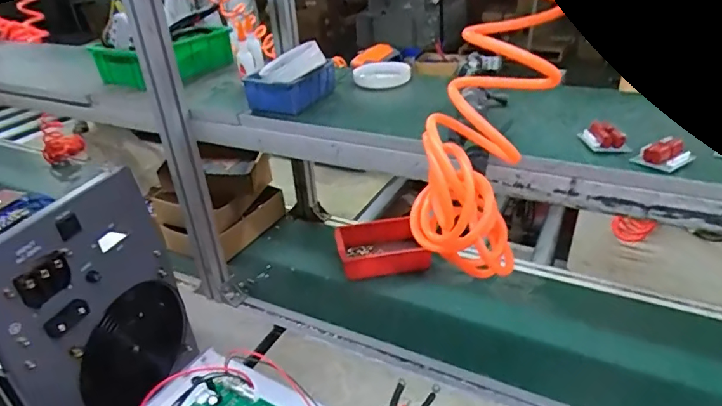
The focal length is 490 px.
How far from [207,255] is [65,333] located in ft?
1.230

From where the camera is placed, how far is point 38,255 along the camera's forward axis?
0.553m

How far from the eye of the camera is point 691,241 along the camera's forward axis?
1.003m

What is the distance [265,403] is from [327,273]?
542 millimetres

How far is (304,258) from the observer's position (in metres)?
1.042

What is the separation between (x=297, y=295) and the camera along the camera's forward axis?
38.40 inches

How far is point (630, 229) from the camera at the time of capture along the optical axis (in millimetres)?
1028

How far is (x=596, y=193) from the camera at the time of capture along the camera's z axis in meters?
0.561

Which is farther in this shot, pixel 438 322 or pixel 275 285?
pixel 275 285

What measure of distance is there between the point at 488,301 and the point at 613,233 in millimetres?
334

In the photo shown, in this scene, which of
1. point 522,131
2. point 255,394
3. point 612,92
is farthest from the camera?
point 612,92

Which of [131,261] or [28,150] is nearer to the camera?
[131,261]

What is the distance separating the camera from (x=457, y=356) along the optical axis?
84.0 cm

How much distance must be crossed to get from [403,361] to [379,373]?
46mm

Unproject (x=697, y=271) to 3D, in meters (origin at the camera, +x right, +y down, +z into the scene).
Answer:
(0.664, 0.135, 0.958)

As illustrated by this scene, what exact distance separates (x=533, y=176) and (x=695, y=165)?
168mm

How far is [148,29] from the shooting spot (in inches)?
25.79

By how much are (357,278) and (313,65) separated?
17.50 inches

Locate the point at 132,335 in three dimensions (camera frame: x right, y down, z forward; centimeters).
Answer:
(-33.3, 19.3, 70.9)

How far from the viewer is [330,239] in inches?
41.51

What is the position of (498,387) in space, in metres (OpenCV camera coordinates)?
(0.218, 0.294, 0.772)

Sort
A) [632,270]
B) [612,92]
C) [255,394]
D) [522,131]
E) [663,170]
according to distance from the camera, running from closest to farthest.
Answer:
[255,394]
[663,170]
[522,131]
[612,92]
[632,270]
